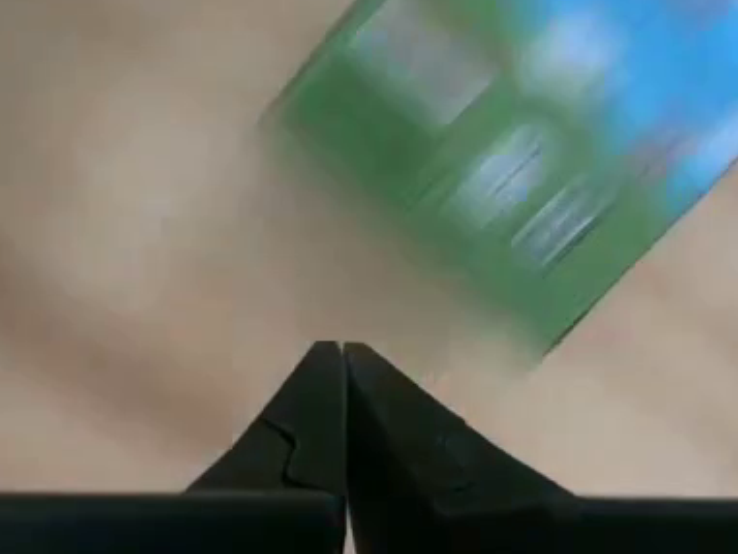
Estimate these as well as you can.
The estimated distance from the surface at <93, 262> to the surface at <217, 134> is 4cm.
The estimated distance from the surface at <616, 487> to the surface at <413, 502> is 12cm.
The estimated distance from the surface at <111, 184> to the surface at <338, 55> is 6cm.
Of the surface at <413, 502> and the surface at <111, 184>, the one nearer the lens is the surface at <413, 502>.
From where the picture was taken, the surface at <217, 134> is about 14cm away.
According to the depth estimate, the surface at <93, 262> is 15cm from the camera.
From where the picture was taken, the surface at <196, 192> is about 15cm away.
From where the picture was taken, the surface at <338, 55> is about 14cm away.
